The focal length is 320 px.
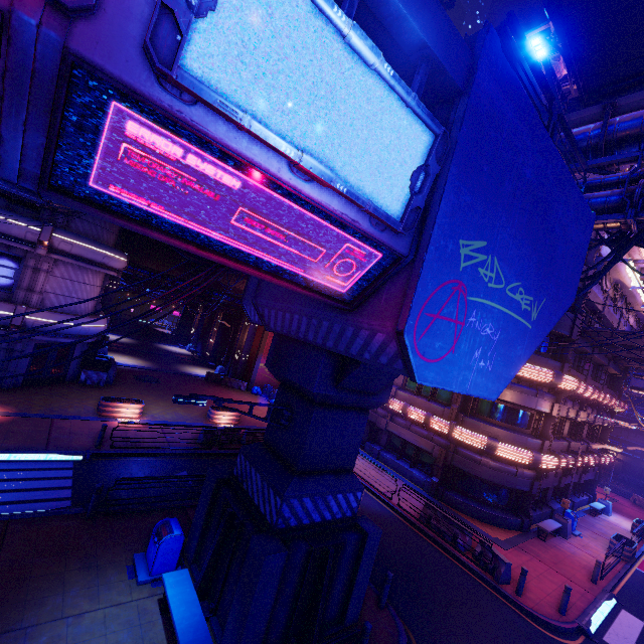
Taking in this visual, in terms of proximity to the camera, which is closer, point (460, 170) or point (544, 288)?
point (460, 170)

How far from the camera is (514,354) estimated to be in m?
7.79

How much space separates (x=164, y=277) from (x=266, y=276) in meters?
31.8

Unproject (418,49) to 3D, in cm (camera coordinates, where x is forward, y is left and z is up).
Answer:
(493, -147, 416)

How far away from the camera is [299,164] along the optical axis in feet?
12.0

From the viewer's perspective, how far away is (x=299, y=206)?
14.2 ft

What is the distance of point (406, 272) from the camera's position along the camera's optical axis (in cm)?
553

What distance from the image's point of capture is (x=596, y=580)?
50.0ft

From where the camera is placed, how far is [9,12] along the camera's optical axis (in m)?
2.44

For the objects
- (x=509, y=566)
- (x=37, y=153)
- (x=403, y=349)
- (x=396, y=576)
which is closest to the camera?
(x=37, y=153)

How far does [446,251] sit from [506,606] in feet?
47.7

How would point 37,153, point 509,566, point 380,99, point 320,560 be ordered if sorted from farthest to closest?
point 509,566 → point 320,560 → point 380,99 → point 37,153

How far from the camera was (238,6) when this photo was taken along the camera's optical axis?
9.82ft

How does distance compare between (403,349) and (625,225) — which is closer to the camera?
(403,349)

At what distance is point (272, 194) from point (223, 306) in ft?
111

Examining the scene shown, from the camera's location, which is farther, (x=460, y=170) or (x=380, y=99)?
(x=460, y=170)

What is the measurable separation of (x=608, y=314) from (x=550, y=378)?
10579mm

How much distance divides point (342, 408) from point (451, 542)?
11.5m

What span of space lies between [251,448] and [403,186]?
848cm

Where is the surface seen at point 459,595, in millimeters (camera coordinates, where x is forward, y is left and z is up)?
(12055, -5142, -10228)

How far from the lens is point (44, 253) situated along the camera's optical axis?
17578 millimetres

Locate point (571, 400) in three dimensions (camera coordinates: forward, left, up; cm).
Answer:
(2148, -1662, -527)

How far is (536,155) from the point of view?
705 cm
